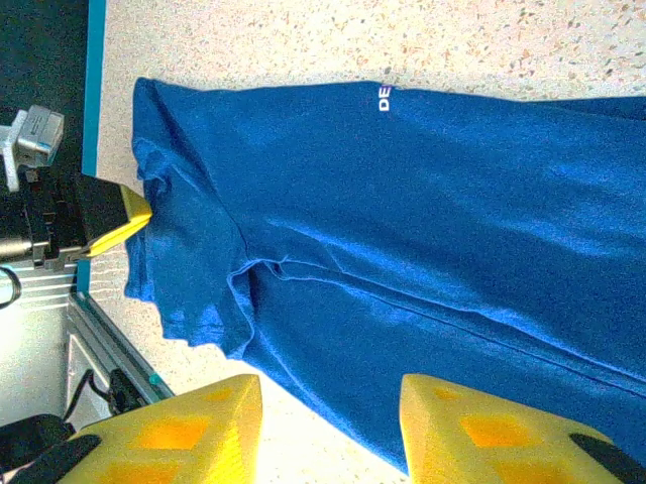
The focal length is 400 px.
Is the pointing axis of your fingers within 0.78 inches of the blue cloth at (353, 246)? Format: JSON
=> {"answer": false}
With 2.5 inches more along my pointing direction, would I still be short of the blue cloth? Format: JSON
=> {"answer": true}
